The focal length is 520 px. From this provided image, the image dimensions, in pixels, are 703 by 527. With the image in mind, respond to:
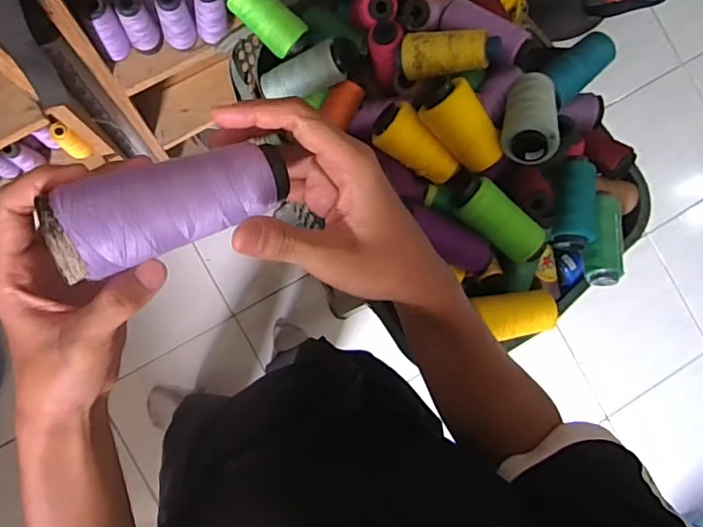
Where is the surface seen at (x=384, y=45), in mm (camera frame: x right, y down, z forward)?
(39, -269, 635)

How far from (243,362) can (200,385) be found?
127 mm

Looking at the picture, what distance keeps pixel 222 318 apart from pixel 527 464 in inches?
42.96

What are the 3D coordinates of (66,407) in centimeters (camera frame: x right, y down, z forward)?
(-15.1, 7.6, 27.1)

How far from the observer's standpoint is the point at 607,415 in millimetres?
1588

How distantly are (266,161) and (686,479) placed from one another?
1828 mm

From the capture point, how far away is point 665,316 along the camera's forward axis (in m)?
1.65

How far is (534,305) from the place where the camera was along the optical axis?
0.63 m

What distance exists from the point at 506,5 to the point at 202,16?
0.42 metres

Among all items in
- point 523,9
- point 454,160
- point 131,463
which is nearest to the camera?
point 454,160

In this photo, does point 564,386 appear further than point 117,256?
Yes

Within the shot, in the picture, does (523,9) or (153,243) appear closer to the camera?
(153,243)

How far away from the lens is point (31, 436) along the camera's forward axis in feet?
0.92

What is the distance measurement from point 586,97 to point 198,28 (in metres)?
0.55

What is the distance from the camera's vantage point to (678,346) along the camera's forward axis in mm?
1648

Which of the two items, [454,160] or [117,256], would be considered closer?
[117,256]

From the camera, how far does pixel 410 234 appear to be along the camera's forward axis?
0.29 m

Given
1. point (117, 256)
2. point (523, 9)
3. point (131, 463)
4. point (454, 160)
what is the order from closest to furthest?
point (117, 256) → point (454, 160) → point (523, 9) → point (131, 463)

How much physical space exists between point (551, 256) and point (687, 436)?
1.33 metres

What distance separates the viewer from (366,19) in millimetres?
653

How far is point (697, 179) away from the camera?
179.7 cm

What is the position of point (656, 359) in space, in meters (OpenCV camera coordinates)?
(0.934, 0.293, 1.640)

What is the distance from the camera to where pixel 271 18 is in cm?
63.8
